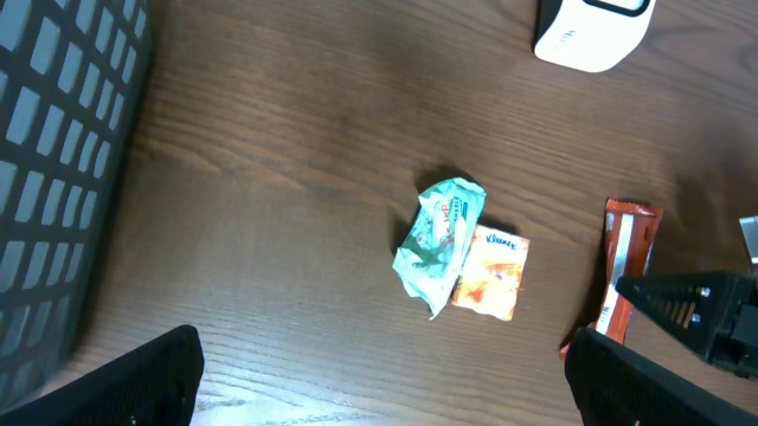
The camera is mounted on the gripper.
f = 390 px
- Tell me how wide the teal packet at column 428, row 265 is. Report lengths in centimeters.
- 4.8 centimeters
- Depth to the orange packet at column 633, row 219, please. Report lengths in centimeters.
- 37.7 centimeters
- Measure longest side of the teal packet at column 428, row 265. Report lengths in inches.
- 4.2 inches
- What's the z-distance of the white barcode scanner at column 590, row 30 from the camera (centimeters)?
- 34.4 centimeters
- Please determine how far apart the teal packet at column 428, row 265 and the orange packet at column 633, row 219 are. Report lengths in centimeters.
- 22.5 centimeters
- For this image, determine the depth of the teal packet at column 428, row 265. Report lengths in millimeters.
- 308 millimeters
